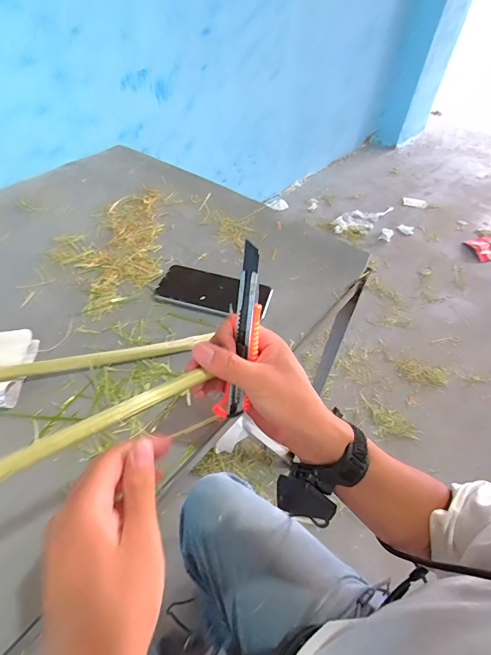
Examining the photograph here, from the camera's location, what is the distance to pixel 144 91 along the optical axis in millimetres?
1302

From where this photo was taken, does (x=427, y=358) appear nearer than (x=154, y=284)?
No

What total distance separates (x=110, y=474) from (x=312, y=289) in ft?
1.291

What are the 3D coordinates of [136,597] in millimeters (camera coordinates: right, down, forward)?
(-61, 152, 205)

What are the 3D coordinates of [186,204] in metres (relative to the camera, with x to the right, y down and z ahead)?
(-0.112, -0.231, 0.689)

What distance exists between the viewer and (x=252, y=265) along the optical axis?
30.9 centimetres

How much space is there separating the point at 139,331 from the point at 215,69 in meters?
1.422

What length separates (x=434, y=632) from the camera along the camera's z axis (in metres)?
0.264

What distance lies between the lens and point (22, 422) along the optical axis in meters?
0.388

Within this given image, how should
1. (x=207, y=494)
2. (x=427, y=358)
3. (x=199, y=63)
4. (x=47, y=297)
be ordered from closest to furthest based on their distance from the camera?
(x=47, y=297), (x=207, y=494), (x=199, y=63), (x=427, y=358)

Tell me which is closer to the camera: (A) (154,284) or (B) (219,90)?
(A) (154,284)

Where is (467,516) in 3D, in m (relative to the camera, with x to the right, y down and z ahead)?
(0.212, 0.181, 0.349)

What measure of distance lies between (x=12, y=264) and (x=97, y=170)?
12.15 inches

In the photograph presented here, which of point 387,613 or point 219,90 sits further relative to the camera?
point 219,90

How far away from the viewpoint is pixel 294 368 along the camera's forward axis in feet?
1.064

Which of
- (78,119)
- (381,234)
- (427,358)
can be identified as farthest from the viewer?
(381,234)

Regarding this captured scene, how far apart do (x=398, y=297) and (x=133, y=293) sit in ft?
5.180

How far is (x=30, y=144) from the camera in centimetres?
103.8

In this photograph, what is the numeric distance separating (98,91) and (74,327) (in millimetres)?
1065

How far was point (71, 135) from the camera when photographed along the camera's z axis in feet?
3.802

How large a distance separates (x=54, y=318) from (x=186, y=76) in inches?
50.66

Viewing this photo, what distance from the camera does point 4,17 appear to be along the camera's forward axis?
2.896 feet

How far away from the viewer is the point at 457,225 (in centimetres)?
237.1
